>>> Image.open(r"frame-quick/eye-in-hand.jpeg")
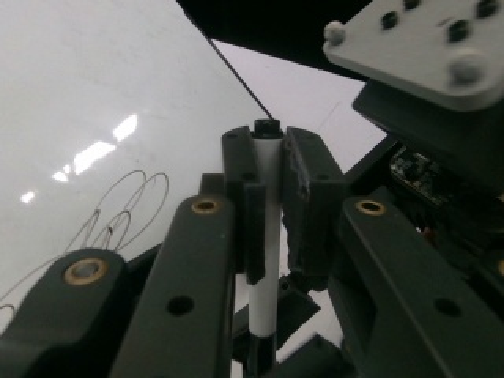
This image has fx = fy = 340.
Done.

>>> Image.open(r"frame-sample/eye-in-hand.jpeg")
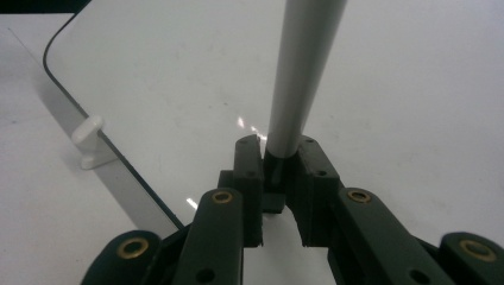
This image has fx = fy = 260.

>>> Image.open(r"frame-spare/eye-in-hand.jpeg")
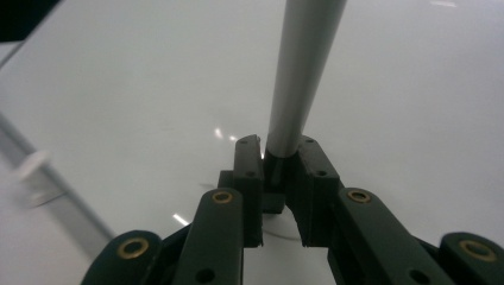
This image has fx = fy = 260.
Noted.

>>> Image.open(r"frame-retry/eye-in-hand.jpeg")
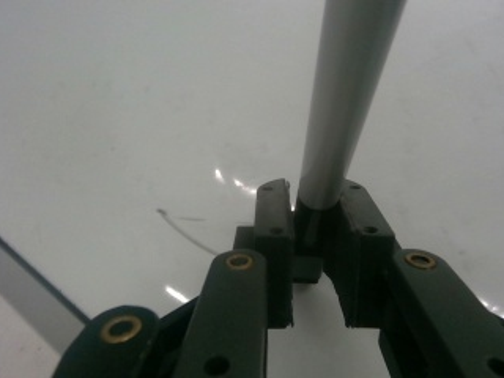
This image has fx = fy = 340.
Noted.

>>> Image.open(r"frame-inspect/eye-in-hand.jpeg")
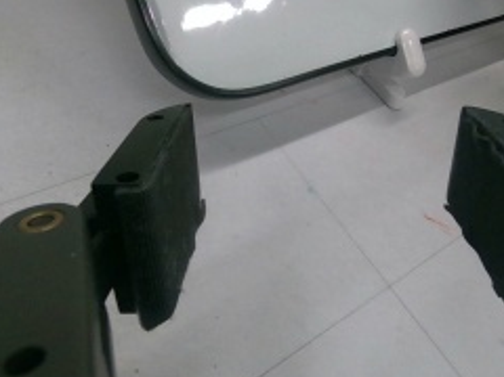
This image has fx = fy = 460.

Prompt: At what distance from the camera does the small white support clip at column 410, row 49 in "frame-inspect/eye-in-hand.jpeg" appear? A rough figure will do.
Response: 20cm.

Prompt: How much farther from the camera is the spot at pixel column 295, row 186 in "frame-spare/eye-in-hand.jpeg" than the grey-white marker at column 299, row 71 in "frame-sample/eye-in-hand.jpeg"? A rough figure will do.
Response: 3cm.

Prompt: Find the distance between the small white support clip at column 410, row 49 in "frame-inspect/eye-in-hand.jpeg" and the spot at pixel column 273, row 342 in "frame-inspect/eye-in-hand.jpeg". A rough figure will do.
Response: 14cm.

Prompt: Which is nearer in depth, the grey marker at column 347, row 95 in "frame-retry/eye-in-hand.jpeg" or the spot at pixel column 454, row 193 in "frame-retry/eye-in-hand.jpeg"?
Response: The grey marker at column 347, row 95 in "frame-retry/eye-in-hand.jpeg".

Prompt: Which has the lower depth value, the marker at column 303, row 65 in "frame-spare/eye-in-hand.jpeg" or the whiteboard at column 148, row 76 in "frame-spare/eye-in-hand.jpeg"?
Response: The marker.

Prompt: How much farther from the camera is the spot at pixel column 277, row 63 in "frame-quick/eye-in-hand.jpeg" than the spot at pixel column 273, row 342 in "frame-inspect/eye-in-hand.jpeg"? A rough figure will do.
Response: 33cm.

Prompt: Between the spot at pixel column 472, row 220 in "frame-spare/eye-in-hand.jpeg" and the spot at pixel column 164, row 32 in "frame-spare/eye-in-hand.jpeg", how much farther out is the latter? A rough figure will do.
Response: 8cm.

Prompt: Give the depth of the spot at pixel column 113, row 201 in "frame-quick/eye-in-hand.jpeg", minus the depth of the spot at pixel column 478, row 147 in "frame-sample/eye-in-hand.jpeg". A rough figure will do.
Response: 10cm.

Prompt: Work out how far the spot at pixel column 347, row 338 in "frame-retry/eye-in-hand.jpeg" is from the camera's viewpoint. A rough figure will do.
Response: 11cm.

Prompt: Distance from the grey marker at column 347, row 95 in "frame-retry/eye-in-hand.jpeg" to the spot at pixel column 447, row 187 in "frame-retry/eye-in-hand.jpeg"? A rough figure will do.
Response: 7cm.

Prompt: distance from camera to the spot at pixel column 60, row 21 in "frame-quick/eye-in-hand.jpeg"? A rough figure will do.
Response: 21cm.

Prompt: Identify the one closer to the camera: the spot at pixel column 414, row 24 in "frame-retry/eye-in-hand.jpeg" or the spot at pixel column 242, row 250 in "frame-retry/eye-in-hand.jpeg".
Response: The spot at pixel column 242, row 250 in "frame-retry/eye-in-hand.jpeg".

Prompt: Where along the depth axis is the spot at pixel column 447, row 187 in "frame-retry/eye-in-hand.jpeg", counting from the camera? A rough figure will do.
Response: 11cm.

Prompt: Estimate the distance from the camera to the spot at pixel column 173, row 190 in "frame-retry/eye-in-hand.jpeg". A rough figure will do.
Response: 15cm.

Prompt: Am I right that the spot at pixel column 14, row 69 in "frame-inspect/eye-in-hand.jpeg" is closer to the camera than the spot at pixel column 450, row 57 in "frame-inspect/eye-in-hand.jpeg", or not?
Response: Yes.

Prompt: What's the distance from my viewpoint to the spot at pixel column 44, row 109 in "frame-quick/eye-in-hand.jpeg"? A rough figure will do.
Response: 19cm.

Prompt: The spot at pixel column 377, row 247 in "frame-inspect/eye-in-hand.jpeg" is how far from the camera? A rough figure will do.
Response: 18cm.

